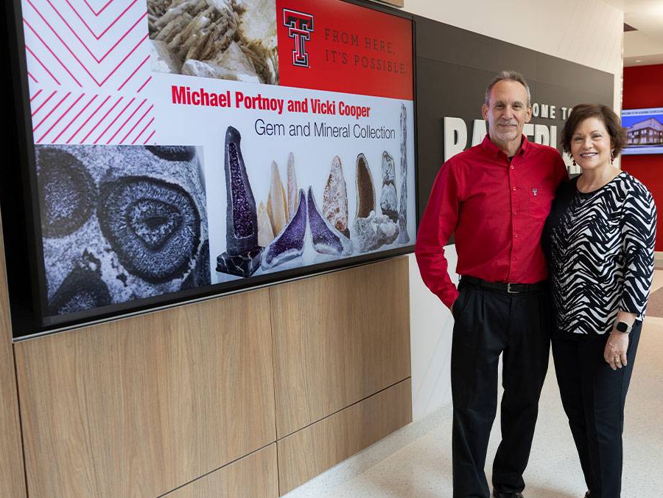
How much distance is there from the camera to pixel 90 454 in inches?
80.5

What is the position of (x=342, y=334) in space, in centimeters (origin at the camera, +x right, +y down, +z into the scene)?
(5, 40, 301)

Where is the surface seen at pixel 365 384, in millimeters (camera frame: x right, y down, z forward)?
(171, 674, 3183)

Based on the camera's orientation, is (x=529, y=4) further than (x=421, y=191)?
Yes

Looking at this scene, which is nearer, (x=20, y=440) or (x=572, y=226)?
(x=20, y=440)

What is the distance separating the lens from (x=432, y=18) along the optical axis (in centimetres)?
352

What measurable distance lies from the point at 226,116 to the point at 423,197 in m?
1.45

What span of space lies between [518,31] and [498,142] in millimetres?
2199

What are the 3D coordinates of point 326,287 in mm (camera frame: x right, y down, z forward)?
(-21, 174, 2915)

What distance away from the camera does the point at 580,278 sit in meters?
2.41

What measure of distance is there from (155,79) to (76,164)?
40 cm

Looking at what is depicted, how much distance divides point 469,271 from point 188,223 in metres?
1.17

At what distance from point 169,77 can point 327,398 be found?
1.59 m

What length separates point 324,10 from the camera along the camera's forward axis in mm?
2769

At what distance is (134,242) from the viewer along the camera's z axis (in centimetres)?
209

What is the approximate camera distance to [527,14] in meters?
4.55

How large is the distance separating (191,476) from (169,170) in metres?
1.11

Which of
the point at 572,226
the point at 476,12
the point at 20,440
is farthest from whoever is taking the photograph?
the point at 476,12

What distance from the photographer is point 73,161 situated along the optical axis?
1916 millimetres

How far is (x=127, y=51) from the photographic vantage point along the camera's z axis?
2041 millimetres

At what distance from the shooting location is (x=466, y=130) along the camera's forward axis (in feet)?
12.5

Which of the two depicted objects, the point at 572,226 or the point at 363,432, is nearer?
the point at 572,226

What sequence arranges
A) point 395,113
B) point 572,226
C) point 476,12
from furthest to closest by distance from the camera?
point 476,12
point 395,113
point 572,226
